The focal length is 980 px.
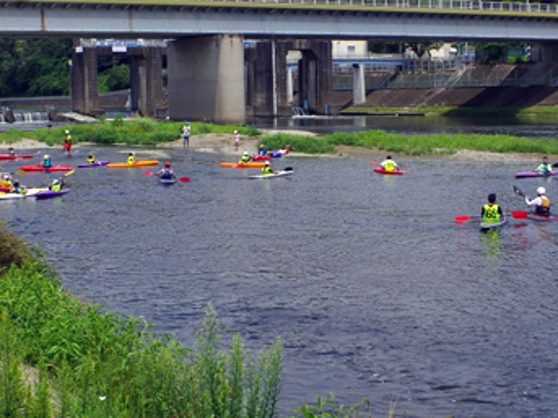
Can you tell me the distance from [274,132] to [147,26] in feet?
43.3

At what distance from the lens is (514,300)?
2092 centimetres

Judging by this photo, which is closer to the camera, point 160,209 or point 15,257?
point 15,257

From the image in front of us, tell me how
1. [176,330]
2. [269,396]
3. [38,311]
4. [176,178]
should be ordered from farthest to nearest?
[176,178]
[176,330]
[38,311]
[269,396]

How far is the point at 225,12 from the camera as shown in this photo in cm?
7821

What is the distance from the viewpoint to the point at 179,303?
20.1 meters

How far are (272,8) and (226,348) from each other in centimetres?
6635

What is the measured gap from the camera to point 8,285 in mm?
15555

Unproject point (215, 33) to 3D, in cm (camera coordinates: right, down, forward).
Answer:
(-505, -1404, 7817)

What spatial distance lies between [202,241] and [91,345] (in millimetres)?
15952

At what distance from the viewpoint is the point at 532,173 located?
4384 cm

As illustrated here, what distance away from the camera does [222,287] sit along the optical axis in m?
21.9

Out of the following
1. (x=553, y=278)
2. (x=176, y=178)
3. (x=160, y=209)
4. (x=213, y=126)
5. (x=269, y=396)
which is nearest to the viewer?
(x=269, y=396)

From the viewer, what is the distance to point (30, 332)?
1294 centimetres

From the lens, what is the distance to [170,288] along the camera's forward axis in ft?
70.9

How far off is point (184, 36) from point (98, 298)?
59923 mm

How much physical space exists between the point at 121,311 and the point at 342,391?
6215 mm

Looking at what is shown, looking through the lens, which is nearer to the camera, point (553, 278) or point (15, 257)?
point (15, 257)

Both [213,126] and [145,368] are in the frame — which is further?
[213,126]

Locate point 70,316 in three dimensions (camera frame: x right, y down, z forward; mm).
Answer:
(-2952, 1525, 13946)

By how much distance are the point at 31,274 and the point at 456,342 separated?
7666 millimetres

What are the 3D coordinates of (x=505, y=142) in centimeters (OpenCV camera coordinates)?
(1297, -382, 5558)

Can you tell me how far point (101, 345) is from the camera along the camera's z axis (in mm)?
12338
